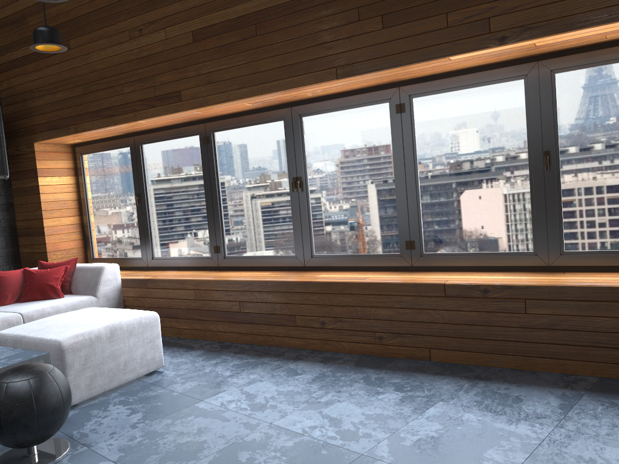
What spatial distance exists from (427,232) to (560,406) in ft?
5.25

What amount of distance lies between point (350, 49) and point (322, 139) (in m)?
0.89

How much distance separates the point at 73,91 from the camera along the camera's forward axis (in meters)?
5.19

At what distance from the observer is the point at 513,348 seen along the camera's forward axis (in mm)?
3302

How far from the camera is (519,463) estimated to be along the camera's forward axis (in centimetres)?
222

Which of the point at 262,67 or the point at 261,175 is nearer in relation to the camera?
the point at 262,67

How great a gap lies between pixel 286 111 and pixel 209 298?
171 centimetres

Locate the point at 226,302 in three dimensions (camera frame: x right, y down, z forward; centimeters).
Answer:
(-69, 60, 447)

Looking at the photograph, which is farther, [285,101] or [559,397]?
[285,101]

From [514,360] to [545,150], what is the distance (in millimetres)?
1368

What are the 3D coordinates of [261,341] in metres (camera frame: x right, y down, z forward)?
(-0.39, 0.89, 4.32)

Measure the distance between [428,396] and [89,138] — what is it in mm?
4415

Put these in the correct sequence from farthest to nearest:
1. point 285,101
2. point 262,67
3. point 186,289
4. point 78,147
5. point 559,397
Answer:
point 78,147, point 186,289, point 285,101, point 262,67, point 559,397

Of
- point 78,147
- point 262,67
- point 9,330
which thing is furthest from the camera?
point 78,147

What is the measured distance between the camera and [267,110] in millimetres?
4605

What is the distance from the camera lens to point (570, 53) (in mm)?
3383

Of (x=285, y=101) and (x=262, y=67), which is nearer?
(x=262, y=67)

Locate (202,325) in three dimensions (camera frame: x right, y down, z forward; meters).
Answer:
(-0.92, 0.82, 4.63)

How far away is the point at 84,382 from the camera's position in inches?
130

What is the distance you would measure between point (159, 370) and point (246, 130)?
7.06ft

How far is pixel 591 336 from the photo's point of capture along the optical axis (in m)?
3.07

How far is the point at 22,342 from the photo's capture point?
3385mm

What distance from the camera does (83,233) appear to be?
19.9ft
